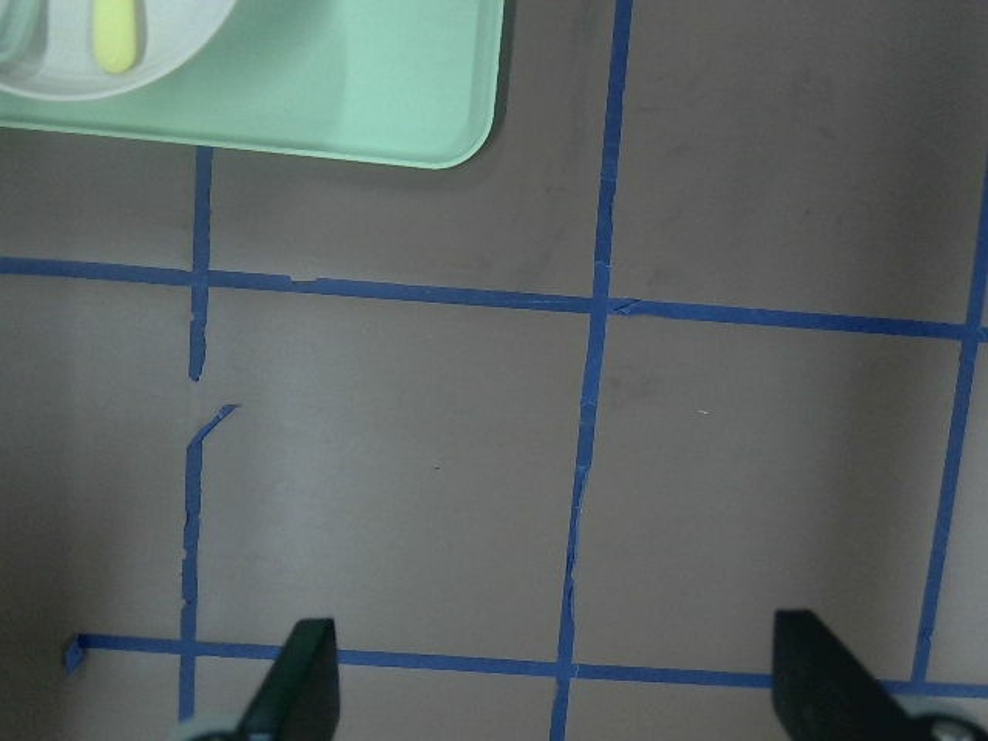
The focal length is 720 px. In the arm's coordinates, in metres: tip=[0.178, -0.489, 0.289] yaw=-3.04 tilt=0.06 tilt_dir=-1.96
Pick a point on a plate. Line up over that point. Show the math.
Plate: pixel (53, 65)
Where the gripper would land: (507, 442)
Offset right in the image: about -0.261 m
Offset up in the image: about 0.234 m
Image right, in the arm's axes = (cos(yaw), sin(yaw)) = (cos(-3.04), sin(-3.04)) = (-0.995, -0.101)
Image up, in the arm's axes = (-sin(yaw), cos(yaw)) = (0.101, -0.995)
Move = offset right * image right + offset up * image up = -0.261 * (-0.995, -0.101) + 0.234 * (0.101, -0.995) = (0.283, -0.206) m
Goal = tip + move = (0.178, -0.489) + (0.283, -0.206) = (0.461, -0.695) m
Distance to move = sqrt(0.283^2 + (-0.206)^2) = 0.350 m
Lined up already (within 0.02 m)? 0.350 >= 0.02, so no
